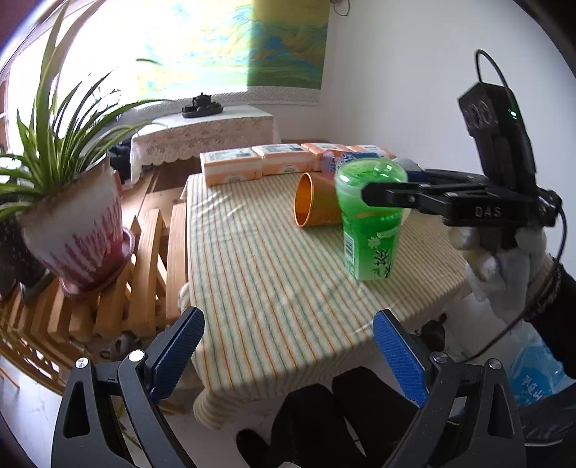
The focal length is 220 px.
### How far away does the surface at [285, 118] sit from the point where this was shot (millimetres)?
The surface at [285, 118] sits about 1616 millimetres away.

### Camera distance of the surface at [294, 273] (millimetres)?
Approximately 242 millimetres.

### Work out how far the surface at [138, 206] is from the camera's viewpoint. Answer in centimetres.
Looks like 86.8 centimetres.

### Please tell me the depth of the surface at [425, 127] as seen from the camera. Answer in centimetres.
Looks like 89.5 centimetres.

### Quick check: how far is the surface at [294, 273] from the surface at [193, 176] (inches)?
~12.5 inches

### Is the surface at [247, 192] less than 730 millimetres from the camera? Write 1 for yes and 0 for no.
1

